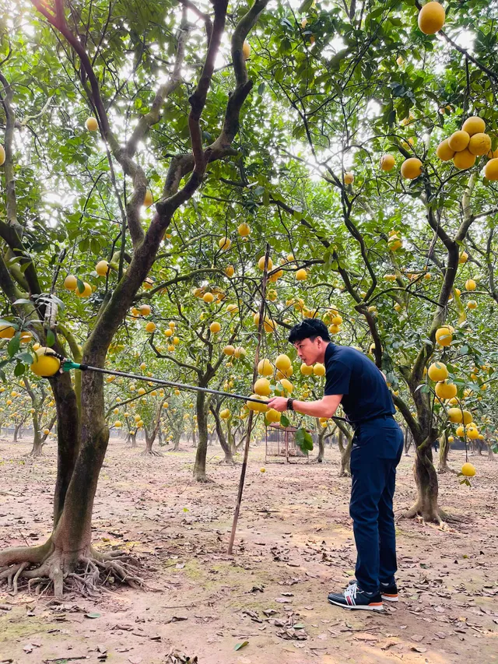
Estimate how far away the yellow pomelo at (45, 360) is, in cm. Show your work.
Edges: (45, 347), (45, 377)
Real size ≈ 16.7 cm
Size in the image = 377 - 347 = 30 px
Focal length ≈ 420 px
Distance from the camera = focal length · real size / size in the image = 420 · 16.7 / 30 = 233.8 cm
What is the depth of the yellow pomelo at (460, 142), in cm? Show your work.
Edges: (458, 130), (458, 152)
Real size ≈ 11.5 cm
Size in the image = 152 - 130 = 22 px
Distance from the camera = focal length · real size / size in the image = 420 · 11.5 / 22 = 219.5 cm
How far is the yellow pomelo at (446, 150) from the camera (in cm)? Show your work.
Edges: (440, 142), (449, 160)
Real size ≈ 11.3 cm
Size in the image = √((449 - 440)² + (160 - 142)²) = 20 px
Distance from the camera = focal length · real size / size in the image = 420 · 11.3 / 20 = 237.3 cm
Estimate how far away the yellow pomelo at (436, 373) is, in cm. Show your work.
Edges: (437, 361), (437, 382)
Real size ≈ 17.5 cm
Size in the image = 382 - 361 = 21 px
Distance from the camera = focal length · real size / size in the image = 420 · 17.5 / 21 = 350.0 cm
